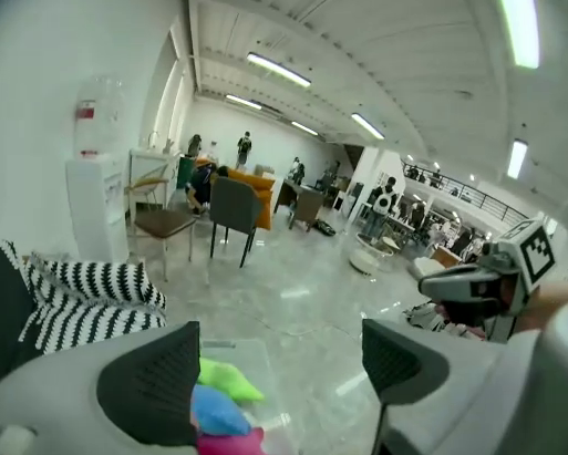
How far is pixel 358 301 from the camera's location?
1.63 meters

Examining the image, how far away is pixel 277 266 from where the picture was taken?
71.79 inches

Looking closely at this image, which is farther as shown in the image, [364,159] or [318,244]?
[364,159]

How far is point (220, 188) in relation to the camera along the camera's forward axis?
1212mm

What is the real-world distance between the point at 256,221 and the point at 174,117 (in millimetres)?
3879

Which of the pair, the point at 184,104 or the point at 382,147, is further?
the point at 382,147

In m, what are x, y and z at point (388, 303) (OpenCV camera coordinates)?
(1.268, 0.923, 1.708)

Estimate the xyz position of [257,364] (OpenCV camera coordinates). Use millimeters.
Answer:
(-132, 644, 642)

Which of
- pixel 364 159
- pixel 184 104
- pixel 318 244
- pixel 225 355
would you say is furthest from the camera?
pixel 364 159

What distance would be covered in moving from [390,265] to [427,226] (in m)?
3.00

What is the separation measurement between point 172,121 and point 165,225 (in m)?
3.59

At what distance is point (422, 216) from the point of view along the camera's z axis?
4.00m

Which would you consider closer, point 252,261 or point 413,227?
point 252,261

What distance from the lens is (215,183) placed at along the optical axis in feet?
3.91

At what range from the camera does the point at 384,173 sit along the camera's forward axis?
15.341ft

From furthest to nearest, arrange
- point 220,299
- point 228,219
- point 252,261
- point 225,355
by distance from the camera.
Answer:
point 252,261 > point 228,219 > point 220,299 > point 225,355

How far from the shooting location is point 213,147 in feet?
17.20

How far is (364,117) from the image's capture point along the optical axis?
3587mm

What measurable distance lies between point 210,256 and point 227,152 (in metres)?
4.96

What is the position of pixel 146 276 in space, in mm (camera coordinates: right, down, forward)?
(-553, 186, 552)

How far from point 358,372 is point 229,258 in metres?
1.52

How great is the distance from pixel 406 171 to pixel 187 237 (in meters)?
6.29

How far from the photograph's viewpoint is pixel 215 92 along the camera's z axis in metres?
4.55
